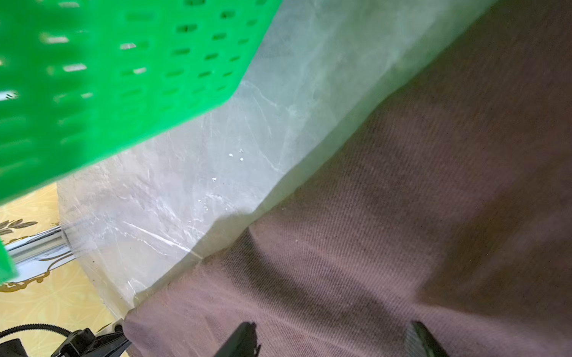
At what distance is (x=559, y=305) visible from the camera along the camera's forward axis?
0.065 m

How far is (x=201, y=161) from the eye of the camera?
6.69 inches

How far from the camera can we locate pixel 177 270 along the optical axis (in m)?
0.272

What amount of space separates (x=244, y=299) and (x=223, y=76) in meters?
0.123

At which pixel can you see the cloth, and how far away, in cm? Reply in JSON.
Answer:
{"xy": [466, 198], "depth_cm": 7.3}

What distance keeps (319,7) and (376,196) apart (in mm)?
64

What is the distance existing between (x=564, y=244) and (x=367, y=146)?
6.2 centimetres

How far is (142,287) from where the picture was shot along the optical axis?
0.394 metres

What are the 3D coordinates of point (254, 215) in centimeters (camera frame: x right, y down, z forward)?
(-1.7, 2.1, 15.3)

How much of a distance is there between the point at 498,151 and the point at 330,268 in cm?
7.9

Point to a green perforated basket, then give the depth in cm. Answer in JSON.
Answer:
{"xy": [70, 60], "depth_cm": 6.0}

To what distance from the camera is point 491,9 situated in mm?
58

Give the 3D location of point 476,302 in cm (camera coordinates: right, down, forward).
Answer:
(6.7, 4.1, 8.0)

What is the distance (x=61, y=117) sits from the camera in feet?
0.226

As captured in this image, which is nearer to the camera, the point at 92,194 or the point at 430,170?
the point at 430,170

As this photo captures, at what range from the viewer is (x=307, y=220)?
11.4 cm

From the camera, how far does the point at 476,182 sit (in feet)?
0.231

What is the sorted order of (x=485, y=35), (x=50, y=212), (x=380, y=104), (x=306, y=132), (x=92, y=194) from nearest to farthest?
1. (x=485, y=35)
2. (x=380, y=104)
3. (x=306, y=132)
4. (x=92, y=194)
5. (x=50, y=212)

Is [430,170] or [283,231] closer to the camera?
[430,170]
